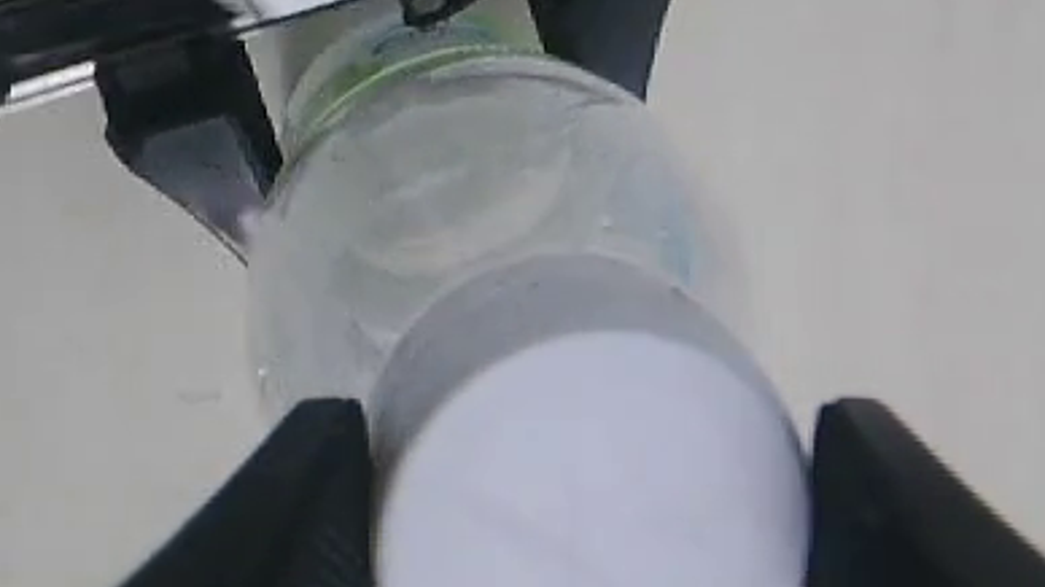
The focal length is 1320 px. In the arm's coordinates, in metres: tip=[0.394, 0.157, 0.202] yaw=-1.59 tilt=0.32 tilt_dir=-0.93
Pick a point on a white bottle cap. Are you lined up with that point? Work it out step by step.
White bottle cap: pixel (583, 510)
Spot straight below the gripper: (343, 117)
Offset right in the image ~ -0.007 m, ignoring height (the point only appears right of the landing spot because of the viewpoint)
Offset up in the image ~ 0.009 m, ignoring height (the point only appears below the landing spot because of the viewpoint)
Image right, in the arm's axes = (cos(yaw), sin(yaw)) = (cos(-1.59), sin(-1.59)) = (-0.019, -1.000)
Image up, in the arm's axes = (-sin(yaw), cos(yaw)) = (1.000, -0.019)
Move = offset right * image right + offset up * image up = -0.007 * (-0.019, -1.000) + 0.009 * (1.000, -0.019) = (0.009, 0.007) m
New position = tip + move = (0.394, 0.157) + (0.009, 0.007) = (0.403, 0.164) m
Distance to move = sqrt(0.009**2 + 0.007**2) = 0.011 m
Lined up (within 0.02 m)? 0.011 < 0.02, so yes
